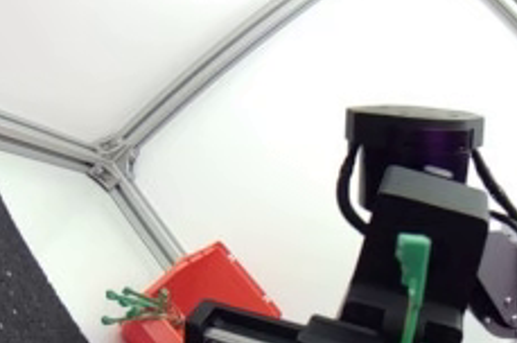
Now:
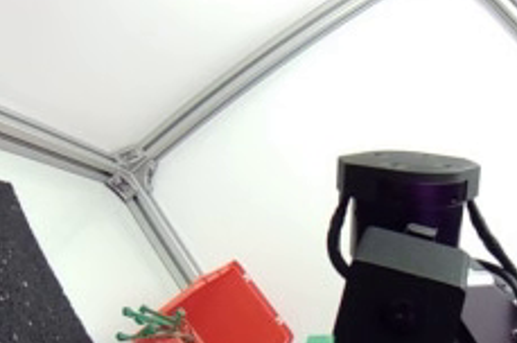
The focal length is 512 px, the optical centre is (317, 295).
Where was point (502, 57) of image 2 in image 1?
[478, 27]
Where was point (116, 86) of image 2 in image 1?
[92, 76]
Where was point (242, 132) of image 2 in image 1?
[221, 114]
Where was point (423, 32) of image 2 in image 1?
[397, 6]
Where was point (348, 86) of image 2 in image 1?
[325, 63]
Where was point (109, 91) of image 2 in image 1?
[86, 81]
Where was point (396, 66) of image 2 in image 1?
[371, 41]
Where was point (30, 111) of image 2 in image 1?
[8, 106]
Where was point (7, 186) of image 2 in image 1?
out of view
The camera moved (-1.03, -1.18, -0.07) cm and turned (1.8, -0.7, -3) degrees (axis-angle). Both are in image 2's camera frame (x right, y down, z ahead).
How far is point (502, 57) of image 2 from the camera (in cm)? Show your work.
In image 1: (478, 27)
Lens distortion: too large to triangulate
Depth by eye ~ 79.7 cm
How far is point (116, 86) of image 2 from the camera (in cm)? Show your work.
In image 1: (92, 76)
Lens distortion: too large to triangulate
Depth by eye ~ 68.1 cm
